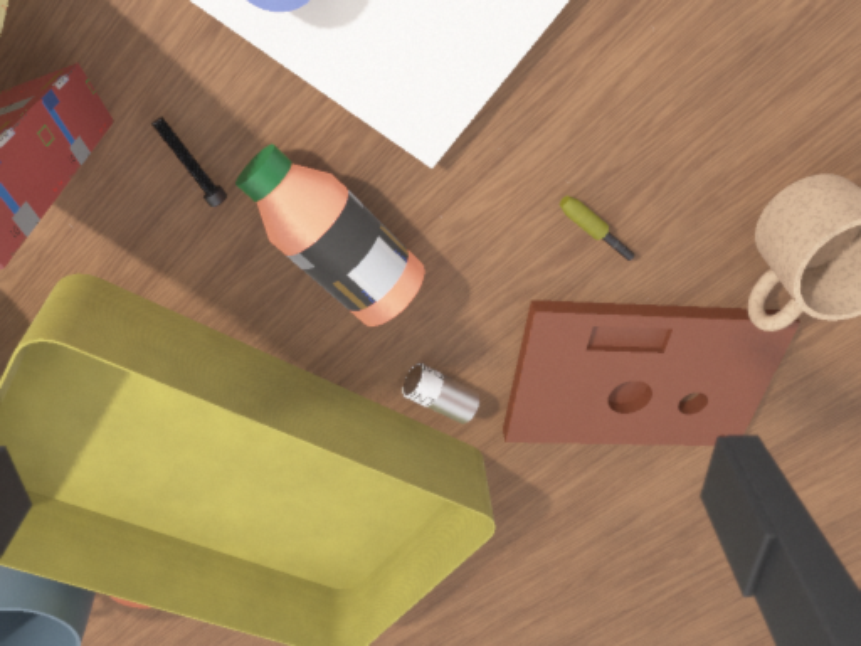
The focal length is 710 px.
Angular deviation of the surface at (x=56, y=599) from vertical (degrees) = 1 degree
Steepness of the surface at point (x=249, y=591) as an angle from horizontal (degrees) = 90 degrees
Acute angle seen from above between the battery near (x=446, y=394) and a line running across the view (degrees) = 36 degrees
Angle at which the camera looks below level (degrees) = 53 degrees
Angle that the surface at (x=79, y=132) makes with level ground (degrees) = 90 degrees
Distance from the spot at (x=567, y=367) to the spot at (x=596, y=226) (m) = 0.112m
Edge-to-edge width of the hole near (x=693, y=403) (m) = 0.023m
